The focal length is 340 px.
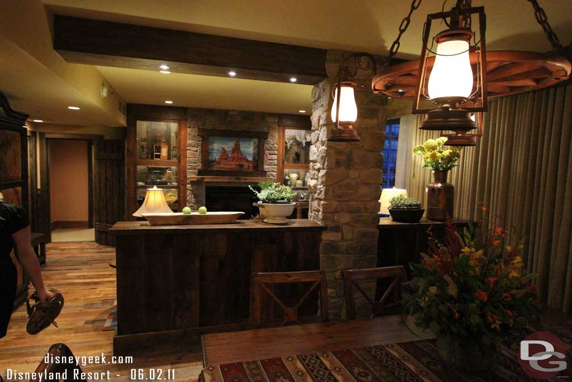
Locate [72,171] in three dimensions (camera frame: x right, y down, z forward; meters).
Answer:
(-4.72, -0.42, 7.55)

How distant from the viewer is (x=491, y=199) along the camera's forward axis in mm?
3537

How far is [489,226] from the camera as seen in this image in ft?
11.6

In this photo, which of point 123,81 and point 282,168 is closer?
point 123,81

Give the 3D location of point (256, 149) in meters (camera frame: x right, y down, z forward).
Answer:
(-0.54, -0.76, 6.28)

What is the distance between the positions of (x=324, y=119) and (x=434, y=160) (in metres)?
1.16

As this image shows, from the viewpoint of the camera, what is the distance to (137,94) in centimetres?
490

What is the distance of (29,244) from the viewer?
2.17m

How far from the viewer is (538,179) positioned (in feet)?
10.1

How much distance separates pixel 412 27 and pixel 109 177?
18.2 feet

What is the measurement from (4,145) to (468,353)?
13.0 ft

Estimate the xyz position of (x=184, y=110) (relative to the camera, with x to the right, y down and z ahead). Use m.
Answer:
(-1.75, -1.38, 5.87)

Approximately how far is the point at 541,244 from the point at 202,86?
3.98 metres

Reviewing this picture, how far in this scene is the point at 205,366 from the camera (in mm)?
1328

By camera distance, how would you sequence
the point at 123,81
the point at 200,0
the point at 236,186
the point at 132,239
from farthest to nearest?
the point at 236,186 → the point at 123,81 → the point at 132,239 → the point at 200,0

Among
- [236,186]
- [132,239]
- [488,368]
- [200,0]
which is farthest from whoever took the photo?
[236,186]

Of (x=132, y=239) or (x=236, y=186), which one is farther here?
(x=236, y=186)

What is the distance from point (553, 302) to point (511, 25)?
7.47 feet

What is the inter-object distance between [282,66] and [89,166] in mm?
5711

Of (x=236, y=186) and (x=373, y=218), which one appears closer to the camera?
(x=373, y=218)

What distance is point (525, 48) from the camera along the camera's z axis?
9.23 ft

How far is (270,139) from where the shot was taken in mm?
6316

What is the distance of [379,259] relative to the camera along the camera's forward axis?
3238 mm
